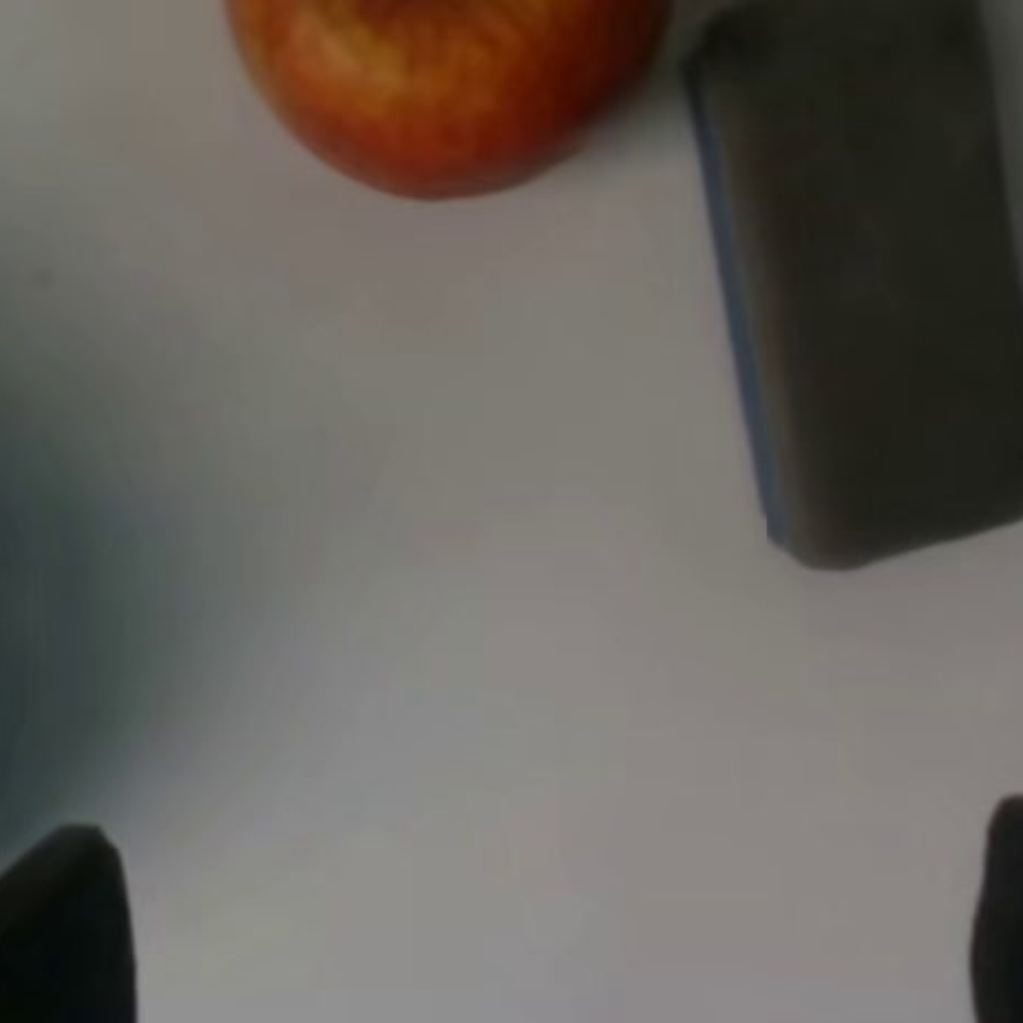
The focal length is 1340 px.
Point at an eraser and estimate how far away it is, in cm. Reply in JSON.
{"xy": [871, 277], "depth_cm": 25.6}
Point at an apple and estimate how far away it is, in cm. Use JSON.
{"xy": [440, 78], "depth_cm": 20.8}
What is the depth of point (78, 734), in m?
0.27
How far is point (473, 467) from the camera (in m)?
0.27
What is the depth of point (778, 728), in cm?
28.5
